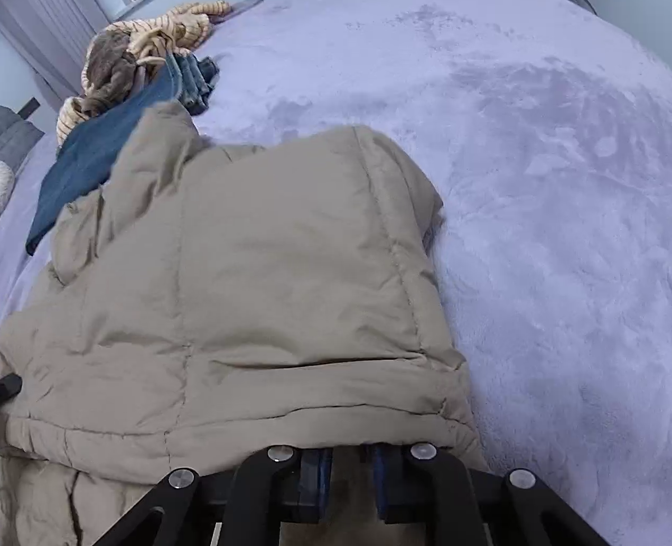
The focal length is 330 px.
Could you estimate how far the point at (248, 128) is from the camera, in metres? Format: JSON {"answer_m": 0.298}
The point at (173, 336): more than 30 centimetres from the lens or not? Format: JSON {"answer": false}
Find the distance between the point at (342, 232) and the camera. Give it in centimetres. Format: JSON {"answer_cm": 12.9}
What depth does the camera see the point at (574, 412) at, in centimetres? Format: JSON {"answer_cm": 10.7}
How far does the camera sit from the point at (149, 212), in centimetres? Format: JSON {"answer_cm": 19.4}
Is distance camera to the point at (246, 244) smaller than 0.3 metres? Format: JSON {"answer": true}
